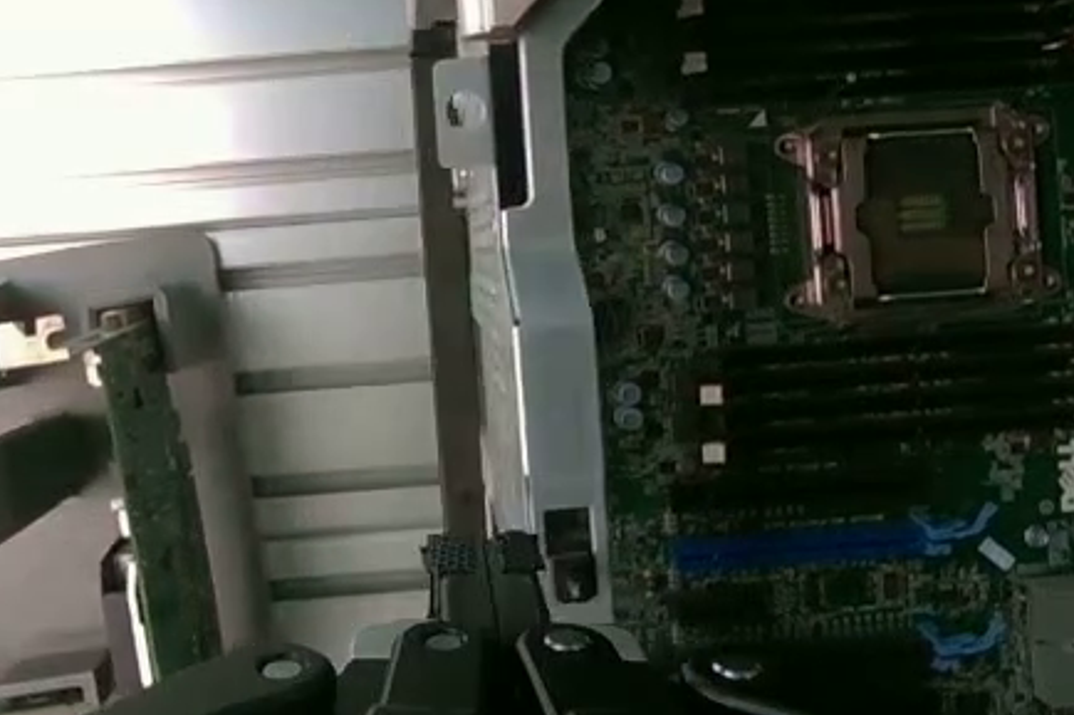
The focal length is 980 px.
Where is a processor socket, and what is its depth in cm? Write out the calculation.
Pixel: (921, 196)
Endpoints: (808, 222), (1035, 203)
Span in the image = √((1035 - 808)² + (222 - 203)²) = 228 px
True span ≈ 8.5 cm
Depth = focal length · true span / span in the image = 980 · 8.5 / 228 = 36.5 cm
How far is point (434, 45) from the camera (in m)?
0.338
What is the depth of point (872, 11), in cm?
35.6
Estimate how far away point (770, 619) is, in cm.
35.5
